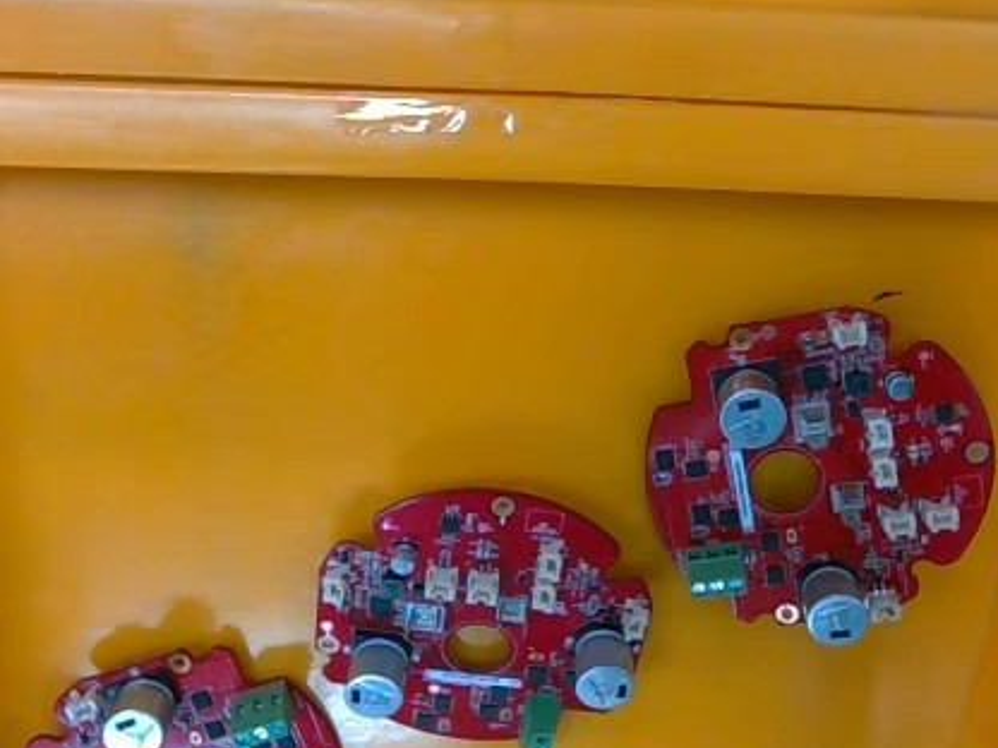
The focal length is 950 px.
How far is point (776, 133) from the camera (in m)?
0.169
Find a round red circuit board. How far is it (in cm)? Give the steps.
Position in the image: (526, 586)
Edge pixels: (317, 614), (648, 614)
Size in the image = 648 - 317 = 331 px
Physical size ≈ 9.2 cm
Distance = focal length * physical size / size in the image = 950 * 9.2 / 331 = 26.4 cm
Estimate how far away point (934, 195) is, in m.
0.174
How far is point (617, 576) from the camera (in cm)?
26.4
